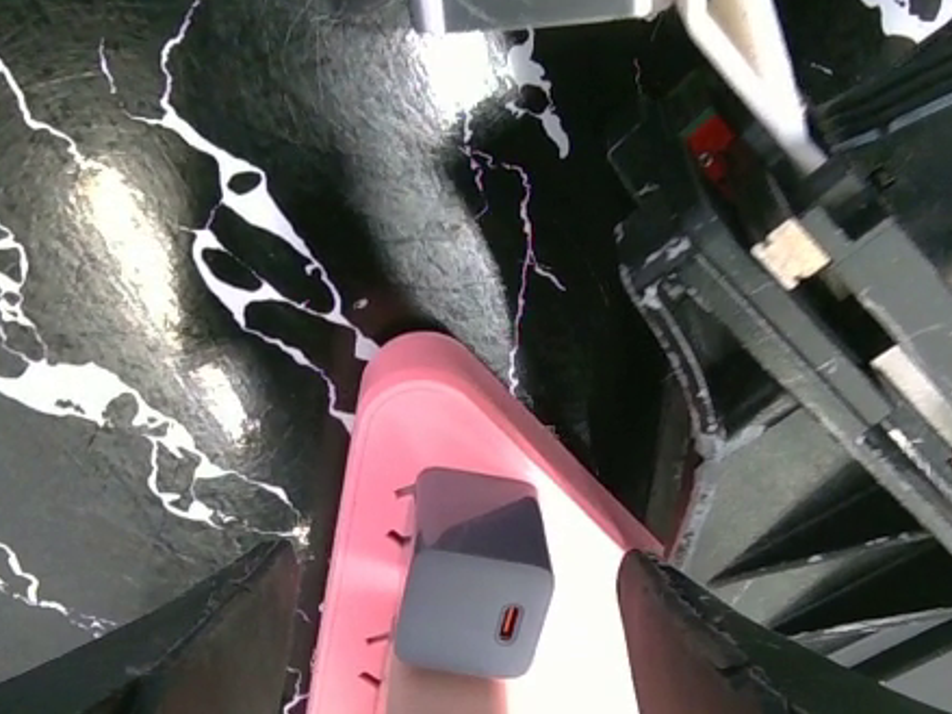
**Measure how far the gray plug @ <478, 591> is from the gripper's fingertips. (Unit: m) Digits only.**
0.013

